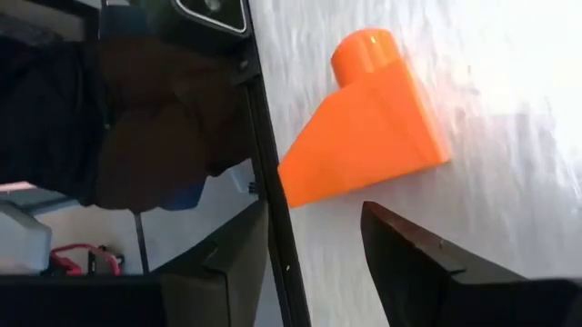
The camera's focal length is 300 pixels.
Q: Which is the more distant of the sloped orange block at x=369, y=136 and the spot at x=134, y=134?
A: spot at x=134, y=134
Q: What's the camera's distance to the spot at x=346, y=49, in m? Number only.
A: 0.111
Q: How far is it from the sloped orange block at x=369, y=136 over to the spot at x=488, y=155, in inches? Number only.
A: 1.9
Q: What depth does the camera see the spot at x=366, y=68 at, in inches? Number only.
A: 4.2
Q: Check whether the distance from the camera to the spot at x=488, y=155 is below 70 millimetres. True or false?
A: false
